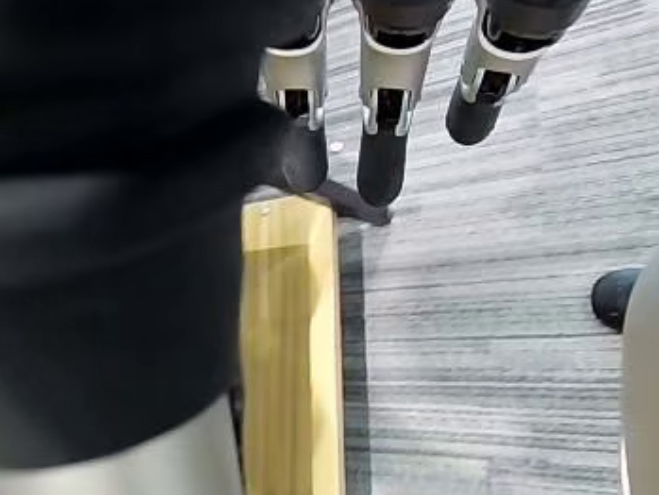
Where along the depth axis is the point at x=231, y=261, counting from the camera?
6.3 centimetres
Where along the depth axis is the point at x=10, y=480, counting from the camera?
5.6 centimetres
Where along the depth axis is the point at x=484, y=14, counting from the camera?
11.7 centimetres
Where along the depth axis is the point at x=316, y=352, counting from the camera?
60.4 centimetres
Where along the depth axis is the point at x=629, y=123, counting from the camera?
55.2 centimetres
Where along the depth axis is the point at x=531, y=214, counting from the camera?
59.5 centimetres
If I drew a straight line from the point at x=231, y=261 to the point at x=10, y=480, how long would it be?
2.9 centimetres
Next, the distance between the point at x=629, y=123 and the point at x=531, y=214.
13.0 centimetres
